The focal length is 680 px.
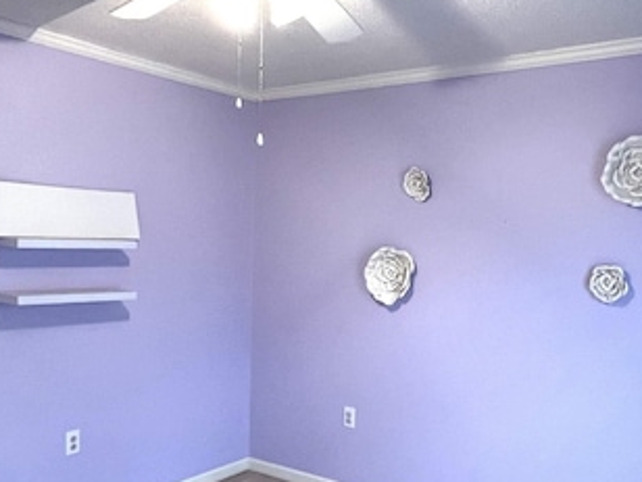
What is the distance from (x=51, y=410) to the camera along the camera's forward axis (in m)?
3.22

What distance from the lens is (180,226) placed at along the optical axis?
3.77m

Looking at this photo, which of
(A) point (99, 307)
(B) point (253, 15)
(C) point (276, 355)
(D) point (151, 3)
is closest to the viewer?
(D) point (151, 3)

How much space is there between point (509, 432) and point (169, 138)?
229 cm

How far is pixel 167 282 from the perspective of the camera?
3.71 metres

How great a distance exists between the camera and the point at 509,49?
3021 millimetres

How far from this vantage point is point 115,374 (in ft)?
11.4

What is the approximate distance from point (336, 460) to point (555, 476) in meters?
1.27

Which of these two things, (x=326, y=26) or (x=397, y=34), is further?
(x=397, y=34)

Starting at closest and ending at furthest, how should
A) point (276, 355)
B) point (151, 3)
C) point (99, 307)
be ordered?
point (151, 3) → point (99, 307) → point (276, 355)

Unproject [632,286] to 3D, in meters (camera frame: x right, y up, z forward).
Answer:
(1.34, -0.20, 2.83)

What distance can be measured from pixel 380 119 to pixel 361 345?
3.99ft

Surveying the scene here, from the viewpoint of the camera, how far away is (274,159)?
412cm

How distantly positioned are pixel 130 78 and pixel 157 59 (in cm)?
16

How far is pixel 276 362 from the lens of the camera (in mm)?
4088

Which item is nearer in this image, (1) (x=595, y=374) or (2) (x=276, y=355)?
(1) (x=595, y=374)

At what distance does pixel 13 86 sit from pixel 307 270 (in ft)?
5.68

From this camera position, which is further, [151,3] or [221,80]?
[221,80]

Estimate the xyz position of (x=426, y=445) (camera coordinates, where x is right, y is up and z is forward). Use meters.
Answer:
(0.55, -1.06, 3.47)

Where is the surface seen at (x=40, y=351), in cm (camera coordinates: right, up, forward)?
(-125, -50, 318)

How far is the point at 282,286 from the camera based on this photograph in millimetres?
4068

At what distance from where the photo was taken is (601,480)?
2.91m

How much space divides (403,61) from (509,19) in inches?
29.4
